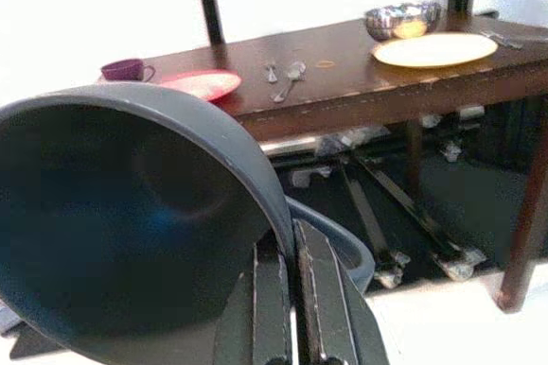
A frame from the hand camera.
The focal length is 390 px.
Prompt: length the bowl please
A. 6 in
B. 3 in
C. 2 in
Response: A. 6 in

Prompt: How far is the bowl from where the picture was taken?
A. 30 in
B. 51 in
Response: A. 30 in

